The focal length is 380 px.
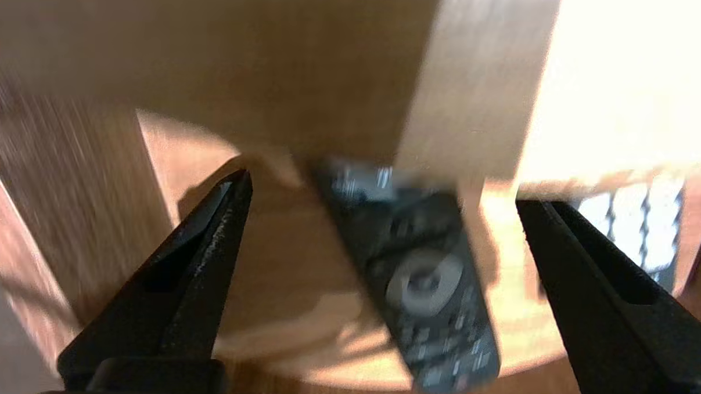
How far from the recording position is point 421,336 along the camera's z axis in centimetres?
17.0

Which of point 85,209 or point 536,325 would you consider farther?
point 536,325

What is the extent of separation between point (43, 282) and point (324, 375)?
0.14m

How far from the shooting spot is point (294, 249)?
168 millimetres

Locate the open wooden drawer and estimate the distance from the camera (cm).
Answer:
(273, 263), 17.0 cm

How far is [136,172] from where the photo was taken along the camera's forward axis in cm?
13.4

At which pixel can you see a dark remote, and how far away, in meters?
(419, 286), 0.159 meters

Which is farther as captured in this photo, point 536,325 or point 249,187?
point 536,325

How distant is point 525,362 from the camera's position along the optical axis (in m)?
0.21

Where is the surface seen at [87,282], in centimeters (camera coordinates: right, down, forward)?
(-7.5, 2.4, 10.8)

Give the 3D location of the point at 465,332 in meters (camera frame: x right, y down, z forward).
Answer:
(0.053, 0.062, 0.172)

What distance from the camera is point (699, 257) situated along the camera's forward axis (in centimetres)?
18.8

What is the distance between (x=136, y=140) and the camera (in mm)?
135

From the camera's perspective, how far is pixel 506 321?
196 millimetres

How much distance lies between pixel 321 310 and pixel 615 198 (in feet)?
0.45

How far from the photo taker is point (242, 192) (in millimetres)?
116

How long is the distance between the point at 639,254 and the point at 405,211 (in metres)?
0.11

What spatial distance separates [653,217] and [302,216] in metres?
0.15
